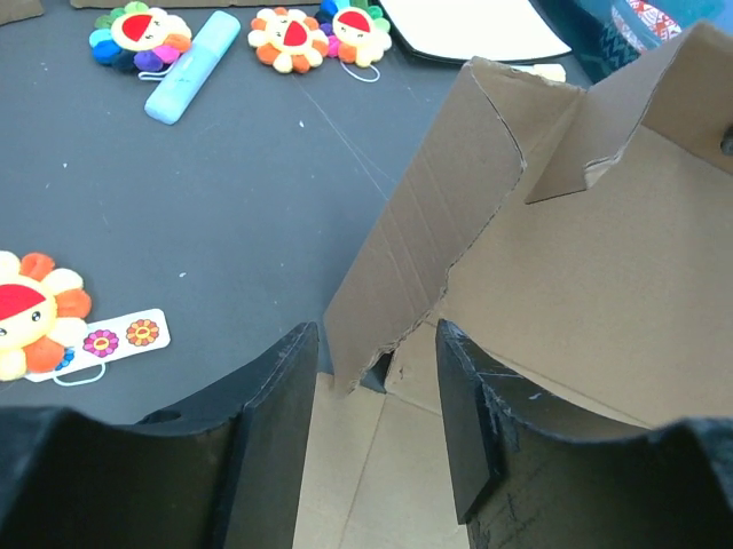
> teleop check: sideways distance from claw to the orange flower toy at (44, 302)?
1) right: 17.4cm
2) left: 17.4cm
2
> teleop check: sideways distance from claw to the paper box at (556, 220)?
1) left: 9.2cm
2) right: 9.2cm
2
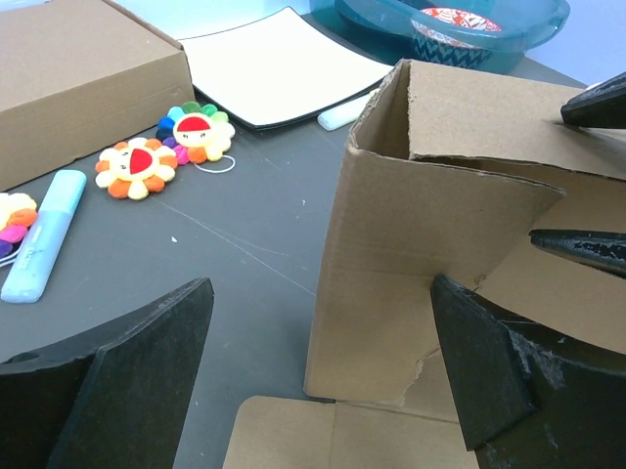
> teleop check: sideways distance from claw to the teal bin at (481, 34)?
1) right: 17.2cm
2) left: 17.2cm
1
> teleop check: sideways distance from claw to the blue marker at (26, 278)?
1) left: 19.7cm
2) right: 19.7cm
1
